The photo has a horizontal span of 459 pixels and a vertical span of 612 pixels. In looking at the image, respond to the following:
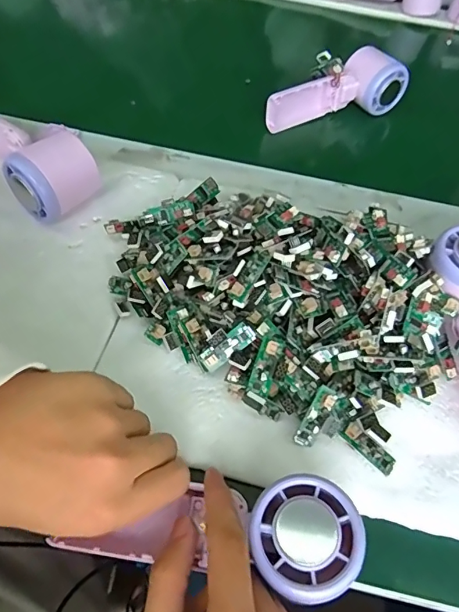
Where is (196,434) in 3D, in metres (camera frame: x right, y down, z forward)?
(-0.021, 0.082, 0.295)

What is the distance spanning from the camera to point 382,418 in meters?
0.308

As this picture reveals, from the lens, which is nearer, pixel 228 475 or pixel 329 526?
pixel 329 526

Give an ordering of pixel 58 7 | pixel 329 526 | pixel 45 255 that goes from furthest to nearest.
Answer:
1. pixel 58 7
2. pixel 45 255
3. pixel 329 526

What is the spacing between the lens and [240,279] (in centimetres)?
32.0

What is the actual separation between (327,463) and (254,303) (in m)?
0.115

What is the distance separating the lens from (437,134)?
79.8cm

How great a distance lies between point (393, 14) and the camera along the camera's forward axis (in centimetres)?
67.6

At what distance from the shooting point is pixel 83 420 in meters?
0.212

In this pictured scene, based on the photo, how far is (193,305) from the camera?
33.6cm

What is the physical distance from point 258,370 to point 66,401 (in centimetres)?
12.4

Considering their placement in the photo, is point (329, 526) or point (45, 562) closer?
point (329, 526)

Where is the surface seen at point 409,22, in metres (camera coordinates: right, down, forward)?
(0.262, -0.414, 0.673)

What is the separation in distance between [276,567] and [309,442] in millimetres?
89

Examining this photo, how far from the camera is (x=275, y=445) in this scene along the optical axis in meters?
0.295

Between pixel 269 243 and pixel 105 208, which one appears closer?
pixel 269 243

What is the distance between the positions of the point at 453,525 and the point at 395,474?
0.042m

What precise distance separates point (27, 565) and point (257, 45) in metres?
0.910

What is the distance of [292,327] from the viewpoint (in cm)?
31.0

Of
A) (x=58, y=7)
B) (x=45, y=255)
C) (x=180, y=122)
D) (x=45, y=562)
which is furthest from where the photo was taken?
(x=180, y=122)

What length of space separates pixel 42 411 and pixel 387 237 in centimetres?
25.4

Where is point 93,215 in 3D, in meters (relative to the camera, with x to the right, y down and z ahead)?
(-0.115, -0.077, 0.390)

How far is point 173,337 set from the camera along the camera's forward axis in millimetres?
318
